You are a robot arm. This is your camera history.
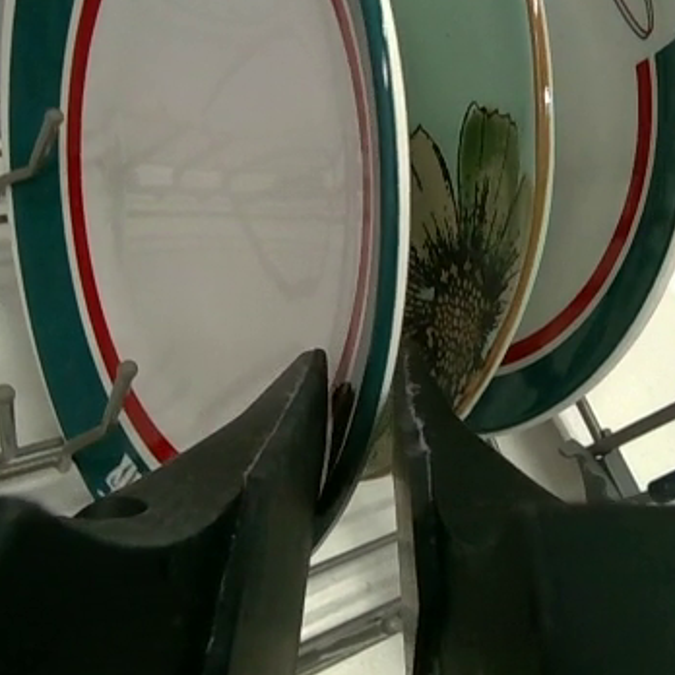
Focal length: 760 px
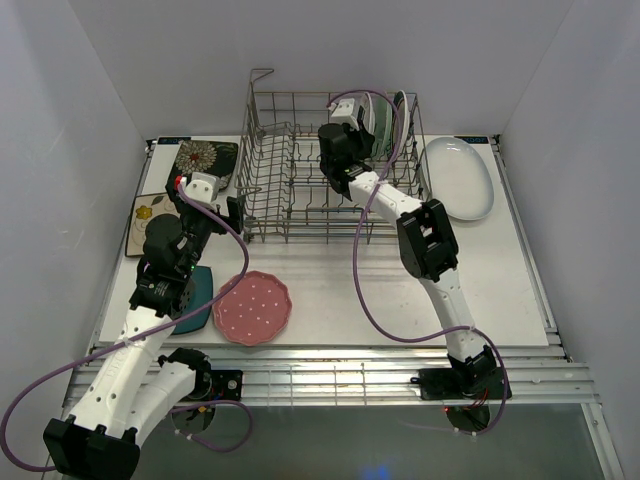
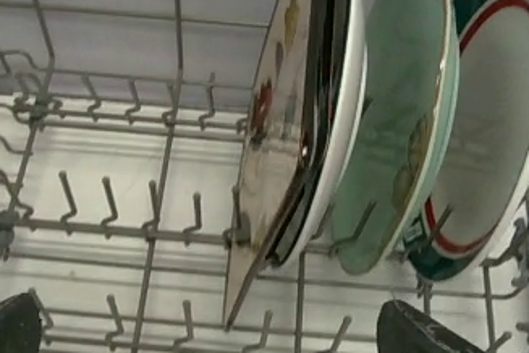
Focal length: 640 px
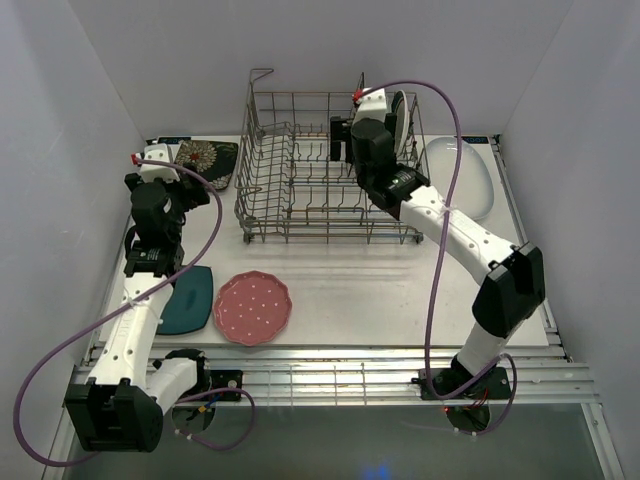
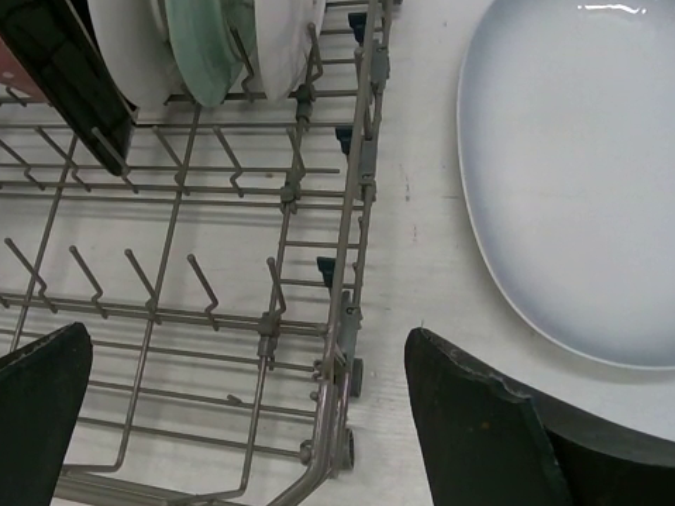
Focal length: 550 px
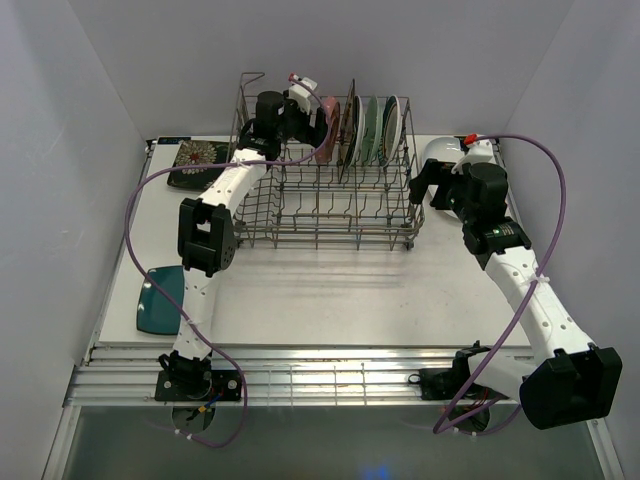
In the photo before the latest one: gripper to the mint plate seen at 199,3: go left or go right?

left

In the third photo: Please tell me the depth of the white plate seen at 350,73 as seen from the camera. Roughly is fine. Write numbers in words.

thirty centimetres

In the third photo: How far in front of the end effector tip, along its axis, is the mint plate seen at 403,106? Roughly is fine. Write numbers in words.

twenty-one centimetres

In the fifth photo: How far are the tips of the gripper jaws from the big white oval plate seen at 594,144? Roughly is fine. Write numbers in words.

thirty-six centimetres

